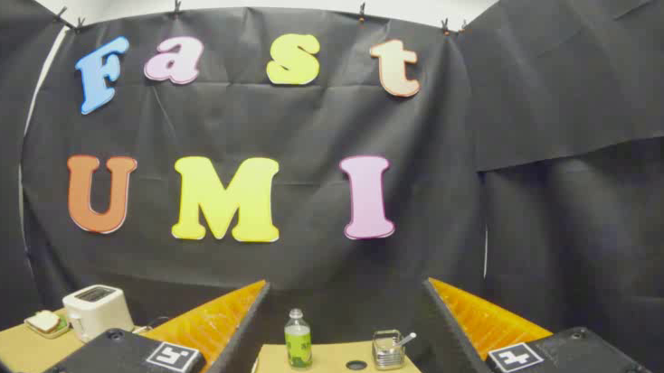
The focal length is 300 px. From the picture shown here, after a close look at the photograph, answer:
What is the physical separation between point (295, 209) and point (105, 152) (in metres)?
0.744

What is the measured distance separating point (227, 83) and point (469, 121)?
0.958 meters

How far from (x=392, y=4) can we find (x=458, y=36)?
1.781 feet

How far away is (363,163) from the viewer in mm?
981

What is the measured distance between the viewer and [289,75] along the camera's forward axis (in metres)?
1.043

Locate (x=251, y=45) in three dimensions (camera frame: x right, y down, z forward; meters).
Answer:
(-0.336, -0.645, 1.022)

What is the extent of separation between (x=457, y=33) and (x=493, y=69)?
1.249 ft

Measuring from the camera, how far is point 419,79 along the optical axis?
106.3cm

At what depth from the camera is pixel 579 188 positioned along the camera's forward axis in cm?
54.7

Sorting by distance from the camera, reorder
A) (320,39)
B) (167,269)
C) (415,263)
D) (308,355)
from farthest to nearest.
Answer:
(320,39)
(415,263)
(167,269)
(308,355)

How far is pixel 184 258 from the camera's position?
857mm

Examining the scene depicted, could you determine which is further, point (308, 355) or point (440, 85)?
point (440, 85)

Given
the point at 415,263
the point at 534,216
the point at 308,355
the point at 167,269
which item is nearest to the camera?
the point at 308,355

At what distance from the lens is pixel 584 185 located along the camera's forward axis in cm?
52.9

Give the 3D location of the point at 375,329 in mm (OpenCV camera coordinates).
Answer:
(150, 580, 913)

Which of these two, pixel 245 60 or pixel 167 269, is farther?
pixel 245 60

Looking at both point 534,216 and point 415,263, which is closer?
point 534,216

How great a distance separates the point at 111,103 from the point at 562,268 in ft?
5.234

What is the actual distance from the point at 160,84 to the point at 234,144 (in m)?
0.415

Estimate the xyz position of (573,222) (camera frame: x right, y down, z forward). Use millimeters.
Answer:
(629, 119, 564)

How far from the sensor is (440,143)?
102.1cm

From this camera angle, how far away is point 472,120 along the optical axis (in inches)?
39.85

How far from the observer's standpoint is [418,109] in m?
1.018
